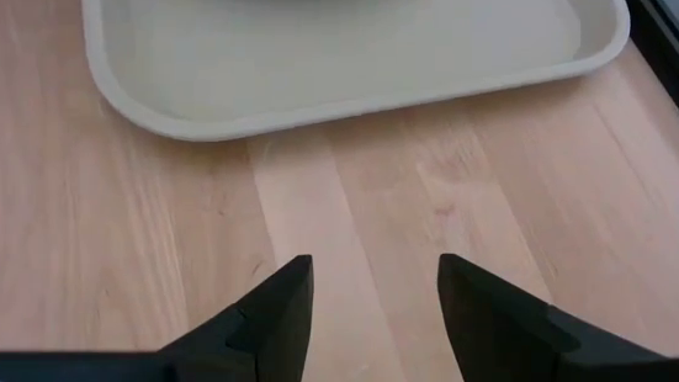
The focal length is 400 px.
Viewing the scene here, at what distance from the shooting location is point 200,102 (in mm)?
233

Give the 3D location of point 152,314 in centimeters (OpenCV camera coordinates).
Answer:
(-8.9, 5.9, 18.5)

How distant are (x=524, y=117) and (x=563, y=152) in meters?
0.033

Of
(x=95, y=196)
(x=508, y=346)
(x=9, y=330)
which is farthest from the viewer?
(x=95, y=196)

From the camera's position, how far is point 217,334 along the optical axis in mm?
62

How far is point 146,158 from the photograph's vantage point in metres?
0.217

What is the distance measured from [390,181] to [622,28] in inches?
7.68

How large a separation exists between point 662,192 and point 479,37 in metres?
0.154

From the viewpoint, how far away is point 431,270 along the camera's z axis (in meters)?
0.210

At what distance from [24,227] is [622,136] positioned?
35.6 centimetres

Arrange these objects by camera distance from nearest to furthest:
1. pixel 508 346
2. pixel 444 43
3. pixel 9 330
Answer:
pixel 508 346
pixel 9 330
pixel 444 43

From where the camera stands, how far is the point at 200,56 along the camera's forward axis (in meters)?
0.247

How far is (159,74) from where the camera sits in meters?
0.237

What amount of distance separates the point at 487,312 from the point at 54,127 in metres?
0.241

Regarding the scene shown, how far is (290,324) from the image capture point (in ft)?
0.250

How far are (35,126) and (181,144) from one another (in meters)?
0.081

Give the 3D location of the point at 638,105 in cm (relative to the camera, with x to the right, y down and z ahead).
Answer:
(20.7, -5.9, 27.5)

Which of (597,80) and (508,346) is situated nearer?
(508,346)

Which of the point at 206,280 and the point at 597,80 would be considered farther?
the point at 597,80

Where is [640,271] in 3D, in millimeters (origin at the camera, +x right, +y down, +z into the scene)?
(171, 46, 223)

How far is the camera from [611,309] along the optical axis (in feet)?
0.697

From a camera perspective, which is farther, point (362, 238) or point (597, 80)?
point (597, 80)

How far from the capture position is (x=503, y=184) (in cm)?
23.6
